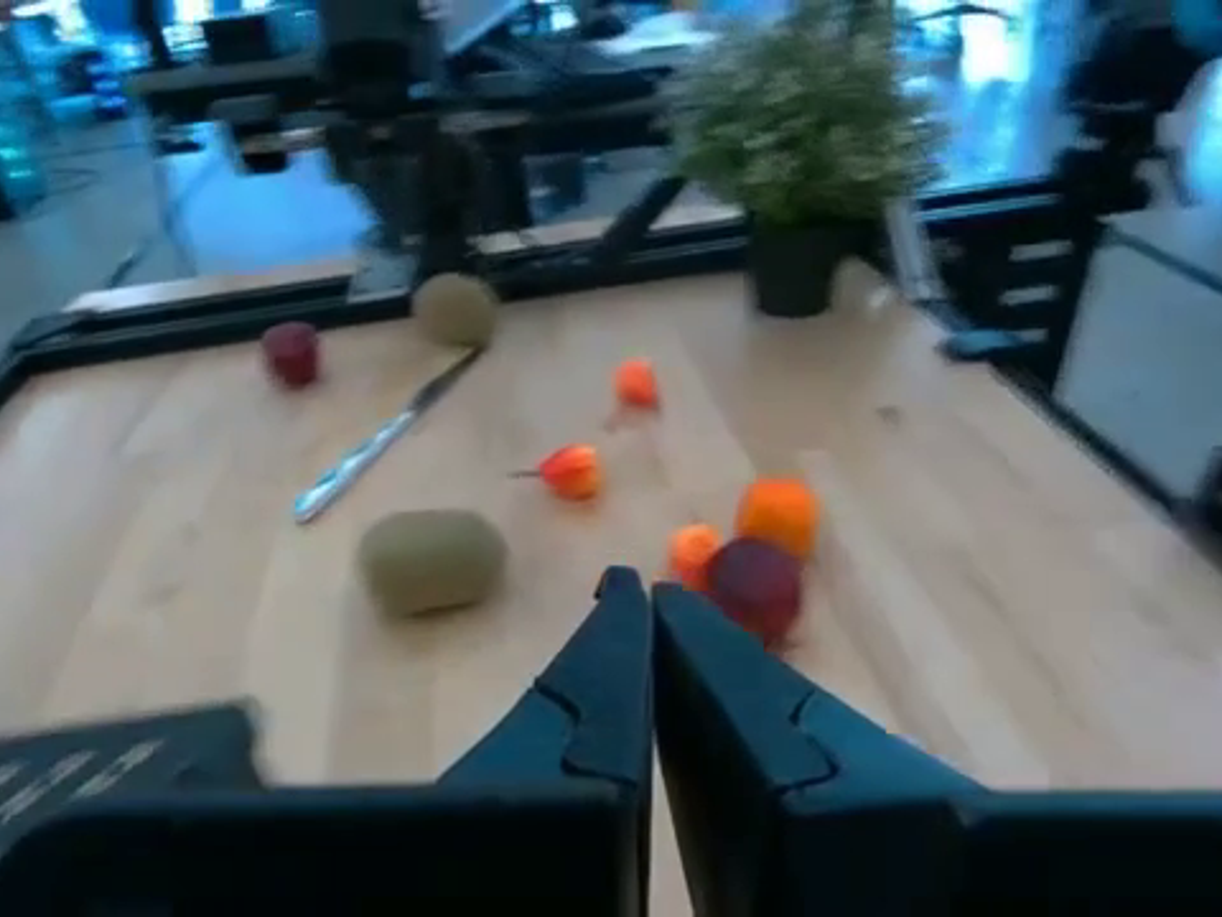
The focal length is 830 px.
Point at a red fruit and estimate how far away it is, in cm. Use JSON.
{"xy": [754, 574], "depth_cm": 35.0}
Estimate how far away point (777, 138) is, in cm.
51.9
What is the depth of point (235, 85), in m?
1.041
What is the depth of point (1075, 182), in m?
0.730
